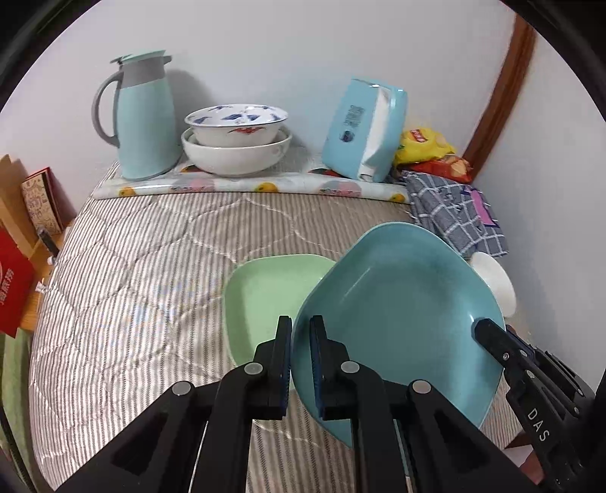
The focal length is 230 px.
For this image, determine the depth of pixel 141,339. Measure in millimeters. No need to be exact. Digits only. 203
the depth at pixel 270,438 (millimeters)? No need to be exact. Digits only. 173
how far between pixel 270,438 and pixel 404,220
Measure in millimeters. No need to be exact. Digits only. 397
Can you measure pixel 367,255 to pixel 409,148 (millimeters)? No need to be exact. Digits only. 438
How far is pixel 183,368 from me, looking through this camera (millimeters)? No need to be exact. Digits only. 197
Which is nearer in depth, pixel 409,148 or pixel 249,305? pixel 249,305
